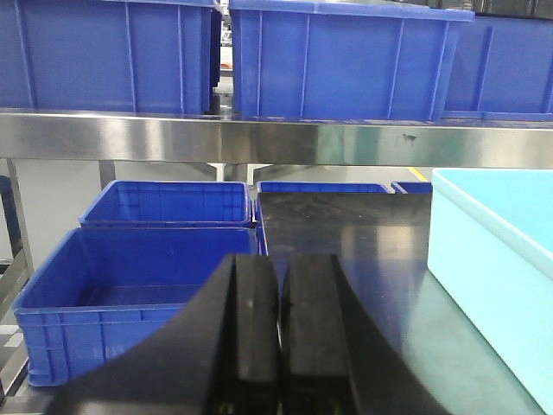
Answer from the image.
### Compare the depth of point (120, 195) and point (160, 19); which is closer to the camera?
point (160, 19)

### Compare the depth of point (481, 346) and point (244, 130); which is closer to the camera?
point (481, 346)

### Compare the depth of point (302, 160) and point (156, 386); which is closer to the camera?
point (156, 386)

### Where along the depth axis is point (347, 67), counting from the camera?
62.0cm

